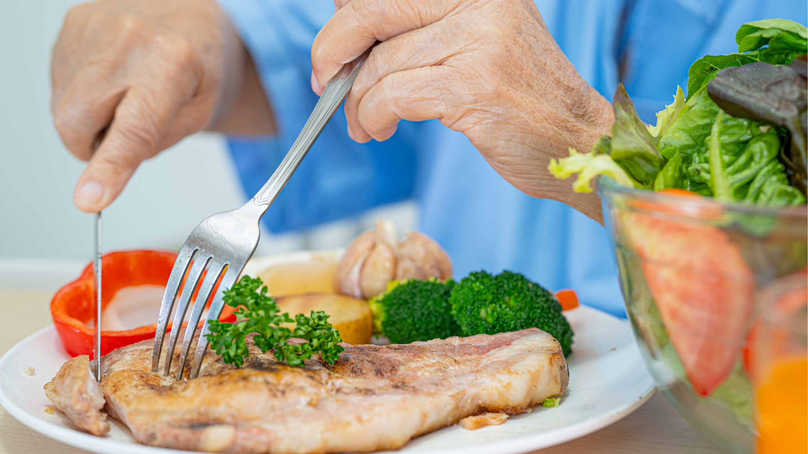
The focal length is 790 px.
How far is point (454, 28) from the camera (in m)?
0.328
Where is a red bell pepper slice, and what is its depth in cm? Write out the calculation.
Position in the image: (112, 282)
Opposite edges: (56, 329), (175, 258)
Span in the image = √((175 - 56)² + (329 - 258)²) = 139 px
Physical span ≈ 6.7 cm
Distance from the camera = focal length · physical span / span in the image = 790 · 6.7 / 139 = 38.1 cm
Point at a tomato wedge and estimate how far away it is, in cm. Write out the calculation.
Position in the image: (695, 293)
Opposite edges: (667, 221), (727, 375)
Span in the image = √((727 - 667)² + (375 - 221)²) = 165 px
Physical span ≈ 4.8 cm
Distance from the camera = focal length · physical span / span in the image = 790 · 4.8 / 165 = 23.0 cm
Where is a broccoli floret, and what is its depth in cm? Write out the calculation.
Position in the image: (507, 306)
Opposite edges: (452, 293), (569, 324)
Span in the image = √((569 - 452)² + (324 - 293)²) = 121 px
Physical span ≈ 5.4 cm
Distance from the camera = focal length · physical span / span in the image = 790 · 5.4 / 121 = 35.3 cm
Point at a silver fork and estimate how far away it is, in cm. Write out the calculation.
Position in the image: (234, 238)
Opposite edges: (152, 369), (368, 49)
Span in the image = √((368 - 152)² + (369 - 49)²) = 386 px
Physical span ≈ 14.9 cm
Distance from the camera = focal length · physical span / span in the image = 790 · 14.9 / 386 = 30.5 cm
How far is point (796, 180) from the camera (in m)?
0.247
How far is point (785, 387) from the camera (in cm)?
21.1
